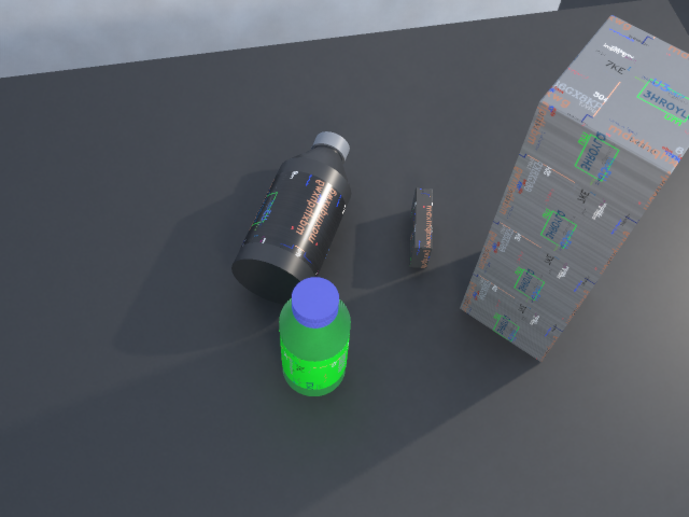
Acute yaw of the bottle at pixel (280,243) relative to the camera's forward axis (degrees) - 15 degrees
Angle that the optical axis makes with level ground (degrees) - 60 degrees
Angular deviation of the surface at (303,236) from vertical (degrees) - 61 degrees
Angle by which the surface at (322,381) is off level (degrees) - 90 degrees
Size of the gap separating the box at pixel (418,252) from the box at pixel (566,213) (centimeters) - 4 centimeters
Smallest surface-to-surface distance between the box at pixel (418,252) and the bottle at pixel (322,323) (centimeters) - 9 centimeters
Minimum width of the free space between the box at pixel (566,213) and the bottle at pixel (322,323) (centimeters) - 10 centimeters
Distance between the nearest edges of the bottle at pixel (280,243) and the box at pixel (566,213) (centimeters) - 11 centimeters
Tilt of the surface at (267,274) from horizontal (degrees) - 90 degrees
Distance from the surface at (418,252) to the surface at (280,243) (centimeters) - 11 centimeters
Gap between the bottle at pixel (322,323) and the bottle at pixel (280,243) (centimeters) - 2 centimeters
